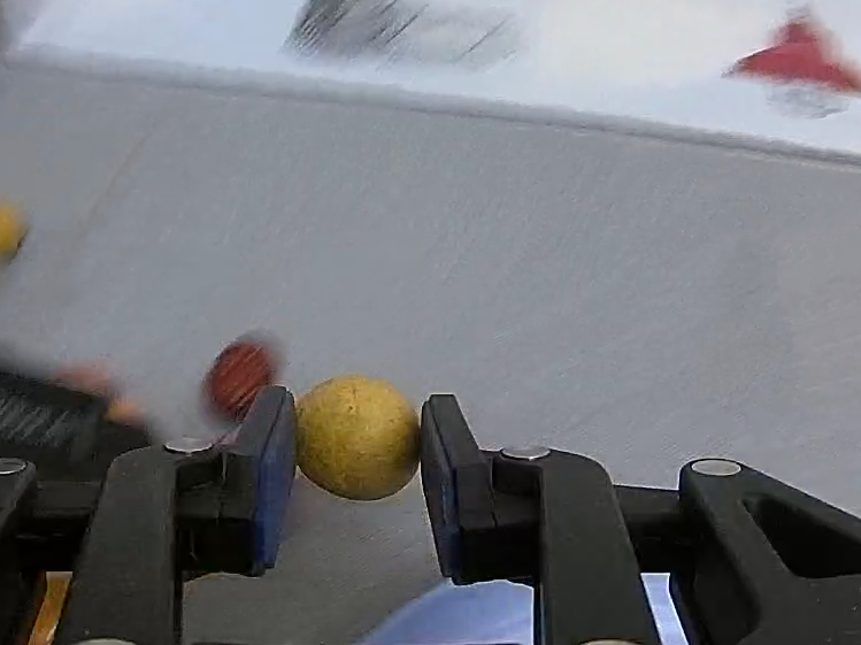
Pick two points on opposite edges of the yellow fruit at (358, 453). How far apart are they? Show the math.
Physical size ≈ 2.0 cm
Edges: (358, 375), (358, 499)
Apparent size = 499 - 375 = 124 px
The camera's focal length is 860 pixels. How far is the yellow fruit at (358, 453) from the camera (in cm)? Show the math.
Distance from the camera = focal length × physical size / apparent size = 860 × 2.0 / 124 = 13.9 cm
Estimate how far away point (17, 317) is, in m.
0.33
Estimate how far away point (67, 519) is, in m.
0.09
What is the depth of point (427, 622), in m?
0.21
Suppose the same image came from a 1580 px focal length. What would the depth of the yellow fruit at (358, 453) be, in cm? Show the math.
Distance from the camera = focal length × physical size / apparent size = 1580 × 2.0 / 124 = 25.5 cm
